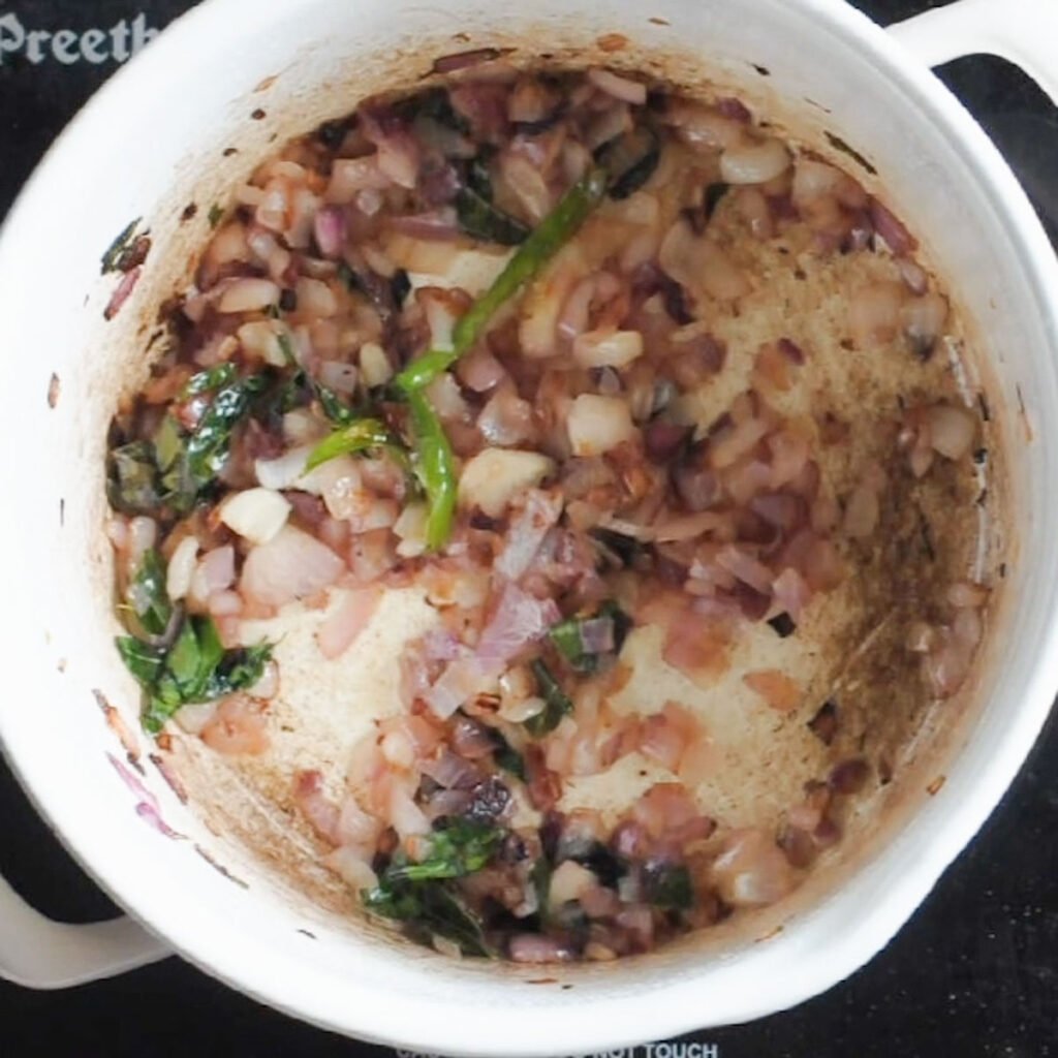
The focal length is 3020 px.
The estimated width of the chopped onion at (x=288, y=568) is 13 mm.
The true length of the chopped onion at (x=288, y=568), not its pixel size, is 19 mm.
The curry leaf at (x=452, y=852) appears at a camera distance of 580 mm.
